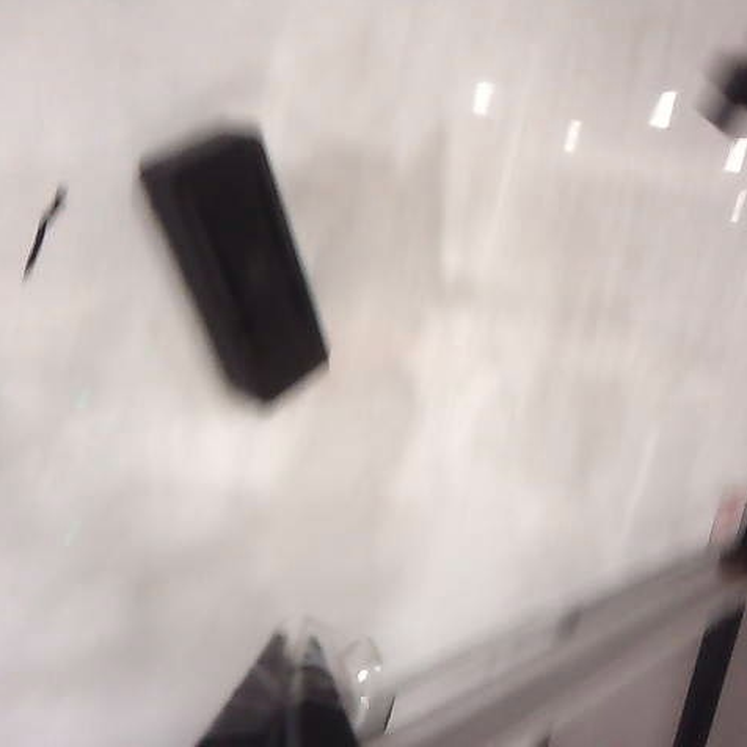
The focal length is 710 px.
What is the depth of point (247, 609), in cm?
42.1
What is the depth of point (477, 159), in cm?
44.0
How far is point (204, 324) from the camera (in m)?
0.345
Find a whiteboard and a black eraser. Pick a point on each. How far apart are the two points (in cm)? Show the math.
Whiteboard: at (502, 386), depth: about 52.7 cm
Black eraser: at (231, 259), depth: about 31.7 cm
Difference in the image plane: about 17.4 cm
Depth difference = 52.7 - 31.7 = 21.0 cm
Total distance = sqrt(difference in the image plane^2 + depth difference^2) = sqrt(17.4^2 + 21.0^2) = 27.3 cm
